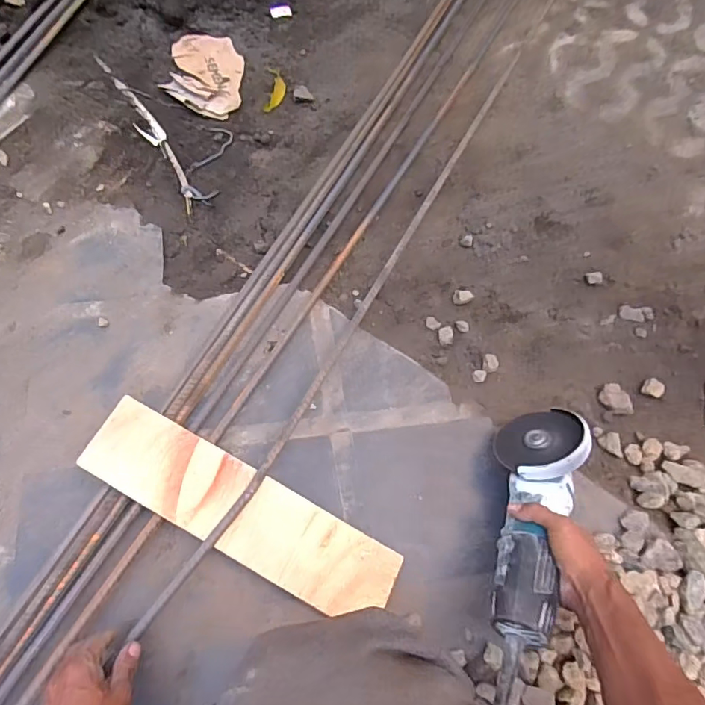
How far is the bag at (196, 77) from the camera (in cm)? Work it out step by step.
Opposite edges: (158, 85), (241, 85)
Actual size ≈ 16.3 cm
Size in pixels = 241 - 158 = 83 px
Focal length ≈ 500 px
Distance from the camera = focal length × actual size / size in pixels = 500 × 16.3 / 83 = 98.2 cm
